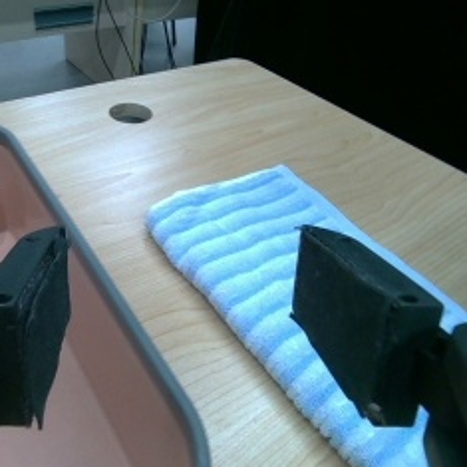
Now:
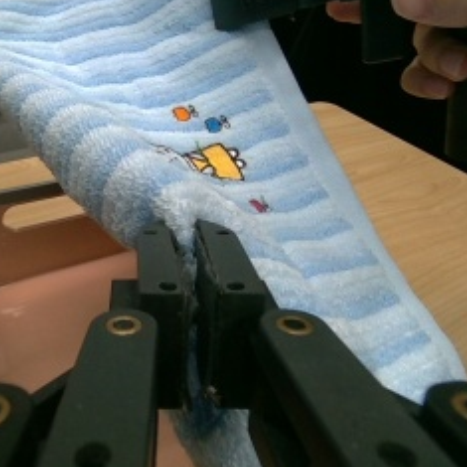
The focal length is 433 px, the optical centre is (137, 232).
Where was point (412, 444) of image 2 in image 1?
on the gripper
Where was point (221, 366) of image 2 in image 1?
on the gripper
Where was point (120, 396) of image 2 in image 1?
on the gripper
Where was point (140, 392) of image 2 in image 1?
on the gripper
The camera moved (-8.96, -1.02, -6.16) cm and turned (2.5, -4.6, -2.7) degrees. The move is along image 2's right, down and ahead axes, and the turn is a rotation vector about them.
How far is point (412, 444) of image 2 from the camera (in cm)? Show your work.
Same point in image 1: it moves with the camera, so can't triangulate
Depth by eye ≈ 4.7 cm
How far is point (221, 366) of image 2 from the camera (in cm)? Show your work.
Same point in image 1: it moves with the camera, so can't triangulate
Depth by eye ≈ 8.1 cm
